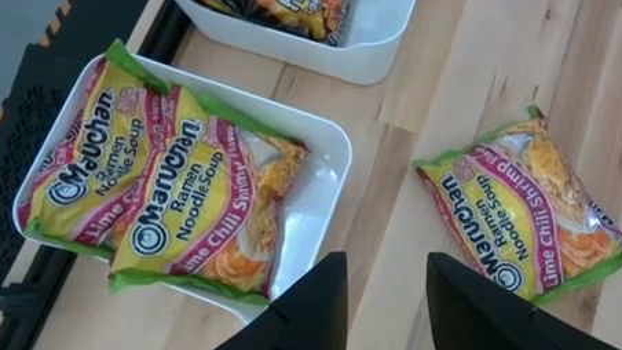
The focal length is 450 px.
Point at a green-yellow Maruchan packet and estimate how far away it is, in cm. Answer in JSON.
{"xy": [538, 237], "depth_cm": 31.9}
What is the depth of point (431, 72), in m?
0.391
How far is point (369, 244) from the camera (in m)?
0.359
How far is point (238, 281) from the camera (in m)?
0.315
